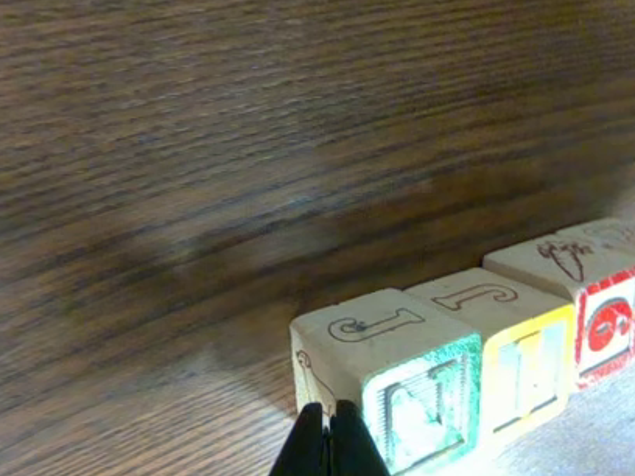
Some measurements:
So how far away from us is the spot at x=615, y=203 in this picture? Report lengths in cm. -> 17.0 centimeters.
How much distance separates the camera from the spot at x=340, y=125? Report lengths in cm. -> 11.2 centimeters.
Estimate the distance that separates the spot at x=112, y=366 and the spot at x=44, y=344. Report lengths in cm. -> 1.3 centimeters.
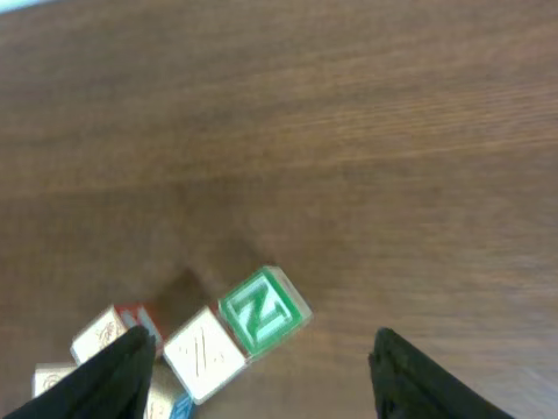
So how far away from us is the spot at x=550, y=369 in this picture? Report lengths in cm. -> 17.5 centimeters.
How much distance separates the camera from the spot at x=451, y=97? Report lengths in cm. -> 20.5 centimeters.
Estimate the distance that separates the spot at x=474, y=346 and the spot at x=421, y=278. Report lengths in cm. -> 3.8 centimeters.
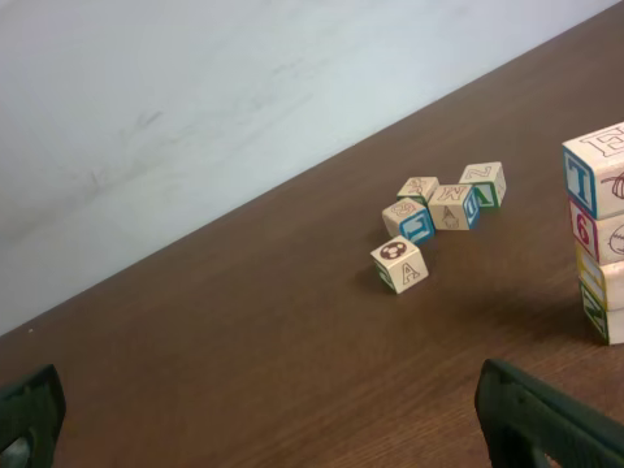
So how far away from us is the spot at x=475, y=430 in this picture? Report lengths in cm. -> 24.4 centimeters.
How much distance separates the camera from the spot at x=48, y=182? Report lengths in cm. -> 54.8 centimeters.
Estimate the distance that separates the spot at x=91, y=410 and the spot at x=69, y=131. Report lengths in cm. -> 35.4 centimeters.
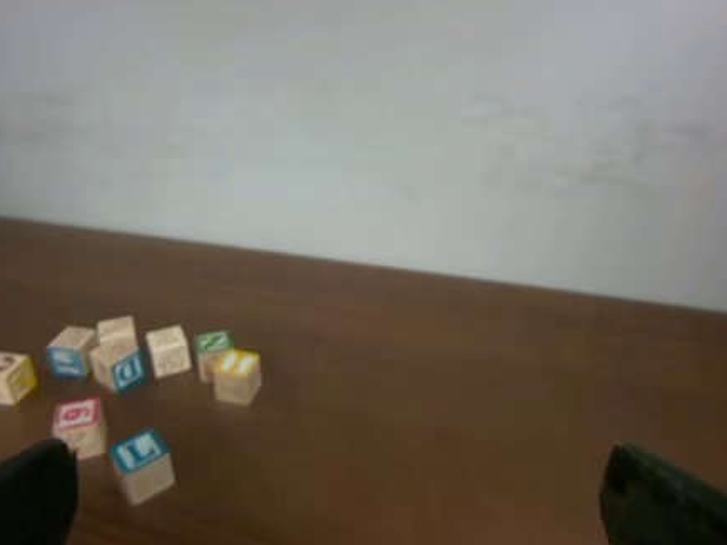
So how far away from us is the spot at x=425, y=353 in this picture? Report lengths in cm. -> 52.0 centimeters.
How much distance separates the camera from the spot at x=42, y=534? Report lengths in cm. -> 8.2 centimeters.
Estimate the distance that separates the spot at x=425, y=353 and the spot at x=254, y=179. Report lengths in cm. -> 30.1 centimeters.
